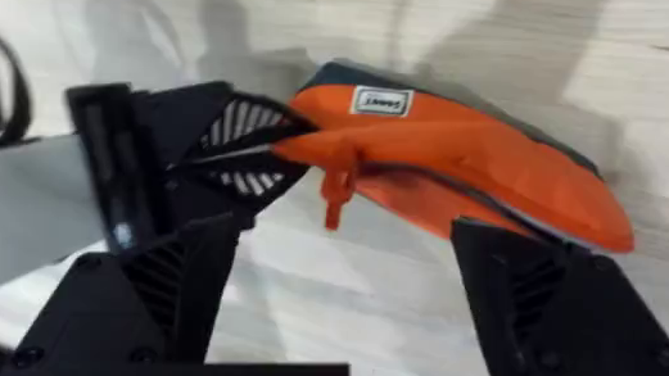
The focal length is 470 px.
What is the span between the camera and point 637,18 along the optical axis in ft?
0.905

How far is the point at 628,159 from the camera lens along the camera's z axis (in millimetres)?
304

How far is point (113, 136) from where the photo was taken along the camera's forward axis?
0.243 meters

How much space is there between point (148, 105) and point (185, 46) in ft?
0.474

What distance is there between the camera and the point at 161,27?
1.254 feet

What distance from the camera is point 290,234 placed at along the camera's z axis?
0.413 m

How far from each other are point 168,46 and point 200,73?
0.034m

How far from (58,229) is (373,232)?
0.228 meters

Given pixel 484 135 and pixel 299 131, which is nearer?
pixel 484 135

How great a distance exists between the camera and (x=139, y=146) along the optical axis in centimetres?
25.2

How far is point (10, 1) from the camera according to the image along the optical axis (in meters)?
0.422

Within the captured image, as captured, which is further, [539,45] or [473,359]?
[473,359]

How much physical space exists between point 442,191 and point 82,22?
340 millimetres

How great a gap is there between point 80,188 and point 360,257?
0.227 m

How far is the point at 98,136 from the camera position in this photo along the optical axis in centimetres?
23.8

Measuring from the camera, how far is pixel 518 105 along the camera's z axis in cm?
31.5

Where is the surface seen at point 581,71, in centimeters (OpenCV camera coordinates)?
(15.6, -7.4, 29.5)

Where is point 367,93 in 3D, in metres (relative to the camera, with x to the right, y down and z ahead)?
(0.021, -0.061, 0.303)

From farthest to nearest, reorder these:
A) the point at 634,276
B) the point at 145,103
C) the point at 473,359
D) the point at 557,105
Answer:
1. the point at 473,359
2. the point at 634,276
3. the point at 557,105
4. the point at 145,103

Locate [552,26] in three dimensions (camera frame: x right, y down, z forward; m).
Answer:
(0.136, -0.101, 0.292)

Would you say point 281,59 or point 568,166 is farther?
point 281,59

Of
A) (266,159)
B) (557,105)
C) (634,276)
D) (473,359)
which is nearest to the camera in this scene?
(266,159)

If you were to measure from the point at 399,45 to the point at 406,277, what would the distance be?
0.611ft
